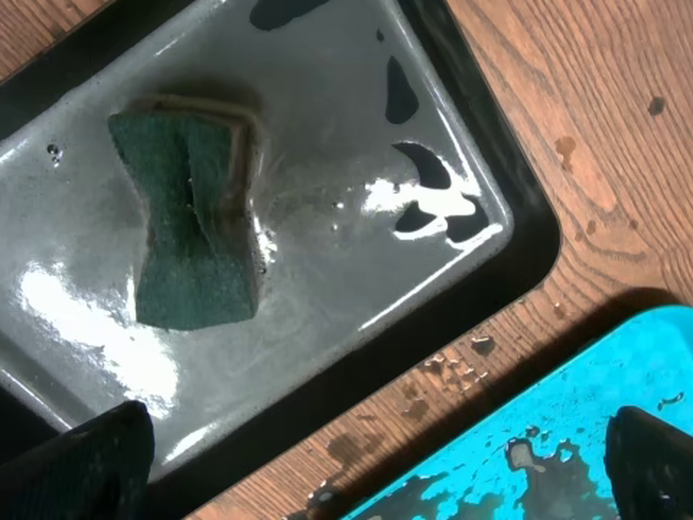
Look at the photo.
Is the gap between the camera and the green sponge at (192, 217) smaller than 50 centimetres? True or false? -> True.
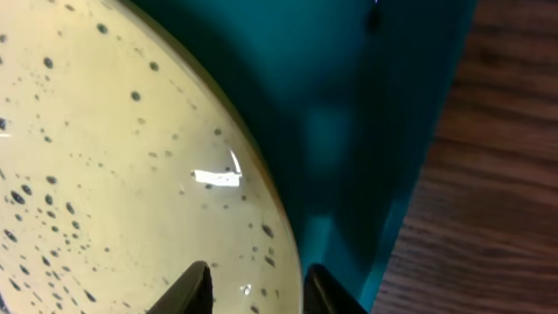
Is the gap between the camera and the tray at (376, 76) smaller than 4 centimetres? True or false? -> False.
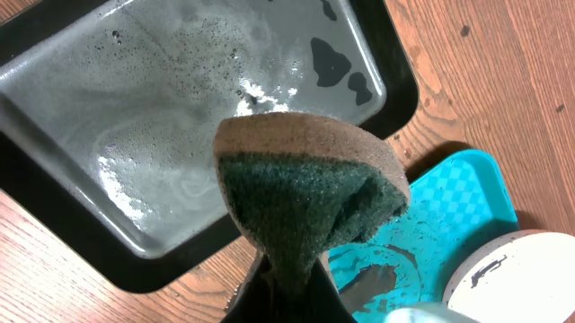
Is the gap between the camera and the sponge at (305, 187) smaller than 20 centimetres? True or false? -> True.
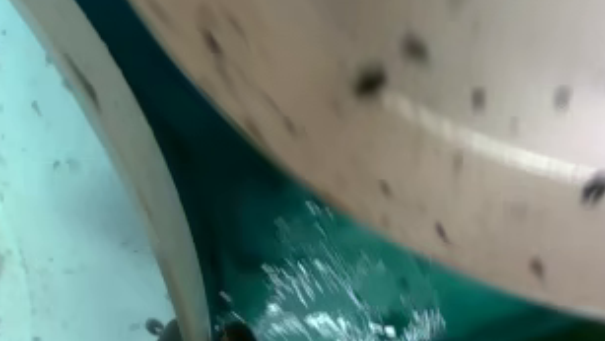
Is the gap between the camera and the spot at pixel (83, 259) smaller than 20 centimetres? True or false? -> True.
